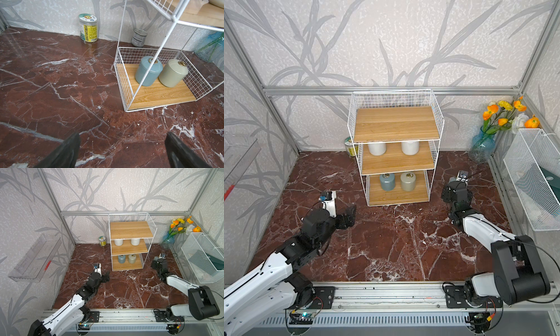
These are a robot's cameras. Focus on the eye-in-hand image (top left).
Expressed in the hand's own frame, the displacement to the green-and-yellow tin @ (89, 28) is 5.7 inches to the left, 4.1 inches up and 15.8 inches forward.
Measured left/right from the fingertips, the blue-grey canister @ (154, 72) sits 3.9 inches to the right.
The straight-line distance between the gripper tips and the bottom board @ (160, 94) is 11.3 inches.
